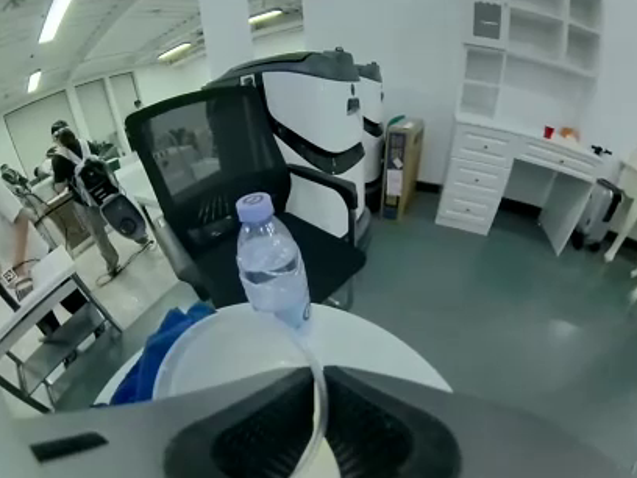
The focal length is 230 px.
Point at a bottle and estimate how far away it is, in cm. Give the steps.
Position in the image: (269, 260)
Edges: (240, 269), (300, 254)
Apparent size = √((300 − 240)² + (269 − 254)²) = 62 px
Physical size ≈ 6.0 cm
Distance from the camera = focal length × physical size ÷ apparent size = 230 × 6.0 ÷ 62 = 22.3 cm
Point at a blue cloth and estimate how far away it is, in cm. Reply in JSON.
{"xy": [138, 385], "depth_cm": 21.0}
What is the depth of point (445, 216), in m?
1.56
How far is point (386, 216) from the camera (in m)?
1.68
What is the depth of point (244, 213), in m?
0.19
